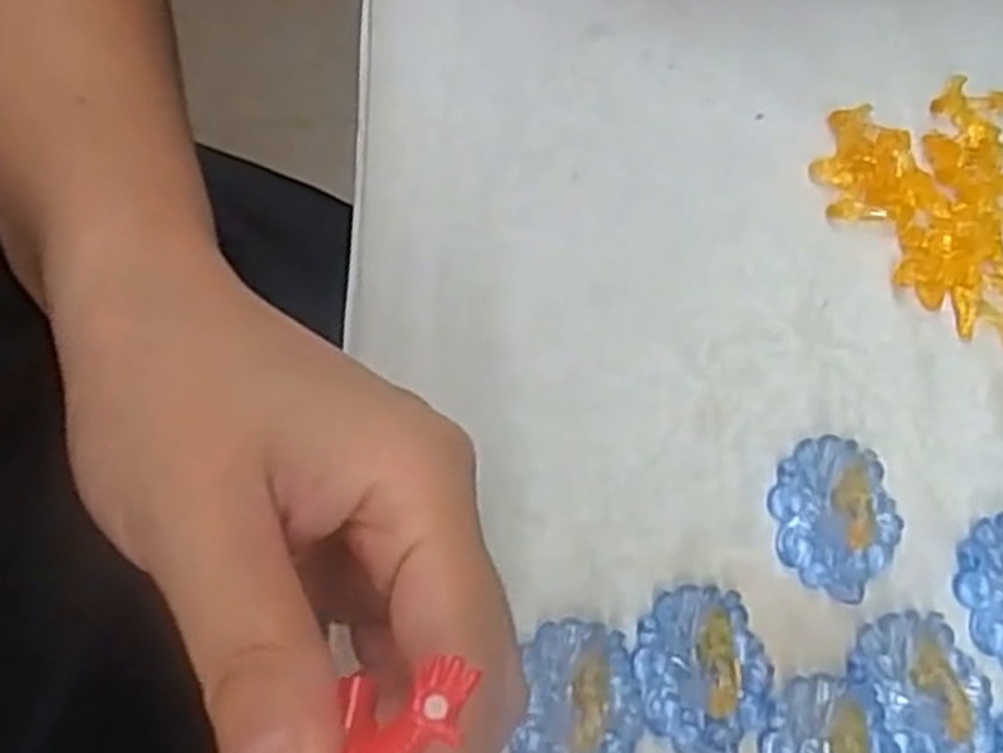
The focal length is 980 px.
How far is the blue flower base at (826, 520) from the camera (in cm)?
23.6
